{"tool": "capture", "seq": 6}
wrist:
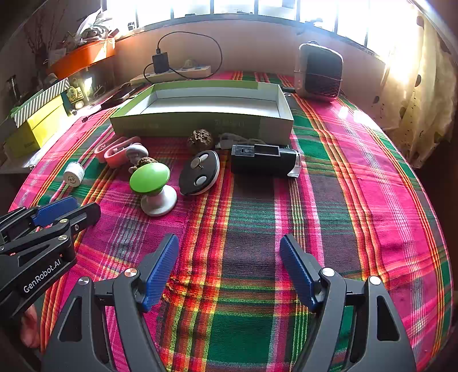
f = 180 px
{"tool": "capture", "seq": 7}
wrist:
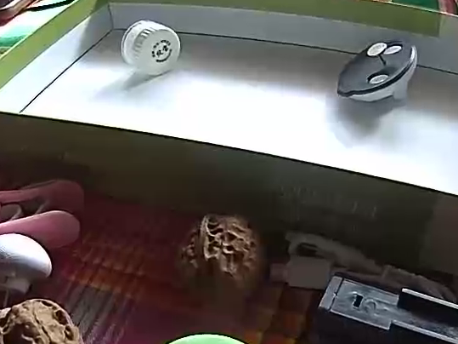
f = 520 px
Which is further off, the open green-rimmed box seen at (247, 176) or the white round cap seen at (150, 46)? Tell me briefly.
Looks like the white round cap.
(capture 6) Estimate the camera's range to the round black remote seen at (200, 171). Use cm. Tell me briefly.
14.2 centimetres.
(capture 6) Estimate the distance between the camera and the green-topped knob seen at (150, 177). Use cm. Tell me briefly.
Depth: 12.1 centimetres.
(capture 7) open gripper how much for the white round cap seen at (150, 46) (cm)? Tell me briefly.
roughly 3.2 centimetres
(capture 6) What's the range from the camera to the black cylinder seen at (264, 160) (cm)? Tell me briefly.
Roughly 15.4 centimetres from the viewpoint.
